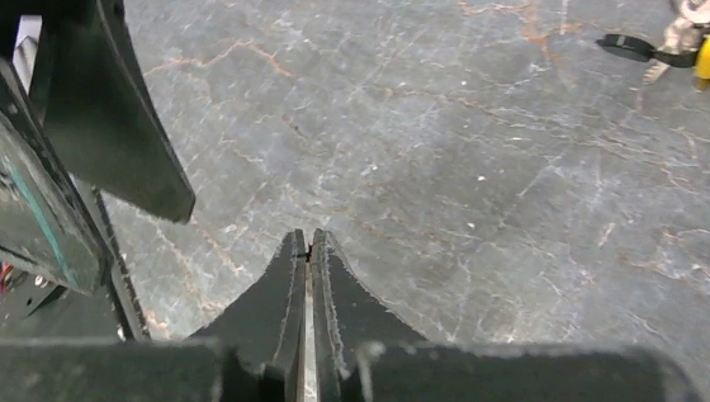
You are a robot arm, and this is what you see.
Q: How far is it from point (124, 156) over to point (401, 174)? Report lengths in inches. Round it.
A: About 6 inches.
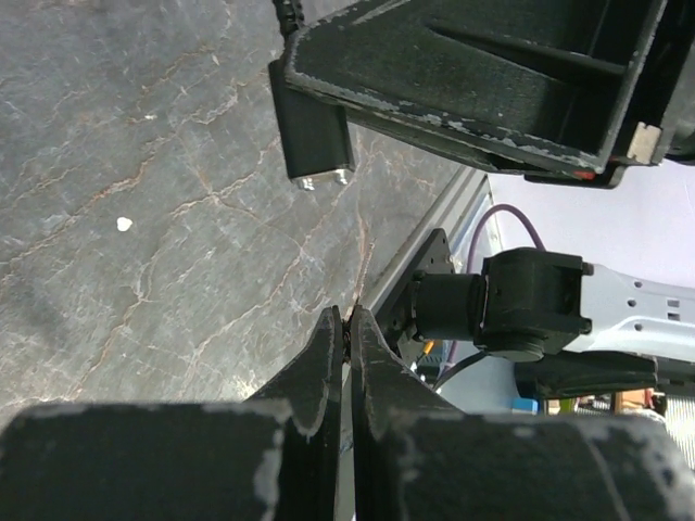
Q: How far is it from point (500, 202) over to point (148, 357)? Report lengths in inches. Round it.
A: About 23 inches.
